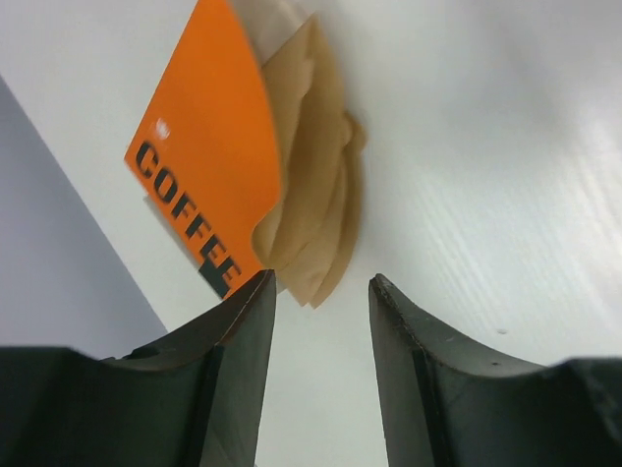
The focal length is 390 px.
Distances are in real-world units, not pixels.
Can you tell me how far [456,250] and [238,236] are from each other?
0.12 meters

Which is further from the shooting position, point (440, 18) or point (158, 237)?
point (158, 237)

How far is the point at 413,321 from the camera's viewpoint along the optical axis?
96 millimetres

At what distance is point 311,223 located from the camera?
21.4cm

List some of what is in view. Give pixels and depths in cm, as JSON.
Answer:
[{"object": "orange pack marked COFFEE", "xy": [209, 165], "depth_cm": 20.1}]

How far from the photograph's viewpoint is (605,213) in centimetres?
17.1

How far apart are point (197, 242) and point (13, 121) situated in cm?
36.5

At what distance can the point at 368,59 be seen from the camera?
20.0 centimetres

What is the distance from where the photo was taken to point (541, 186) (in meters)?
0.18

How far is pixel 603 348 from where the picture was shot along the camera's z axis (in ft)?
0.63

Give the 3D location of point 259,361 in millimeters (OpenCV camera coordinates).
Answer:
(-16, 41, 123)

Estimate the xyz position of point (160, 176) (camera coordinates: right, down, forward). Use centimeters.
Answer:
(-8.9, -3.4, 22.8)

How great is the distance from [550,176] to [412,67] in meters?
0.09

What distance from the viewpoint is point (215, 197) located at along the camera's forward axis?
0.680 feet

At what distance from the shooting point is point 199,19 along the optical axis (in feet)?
0.56

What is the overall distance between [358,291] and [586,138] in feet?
0.49

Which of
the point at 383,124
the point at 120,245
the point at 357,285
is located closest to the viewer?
the point at 383,124

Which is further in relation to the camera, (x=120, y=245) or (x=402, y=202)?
(x=120, y=245)
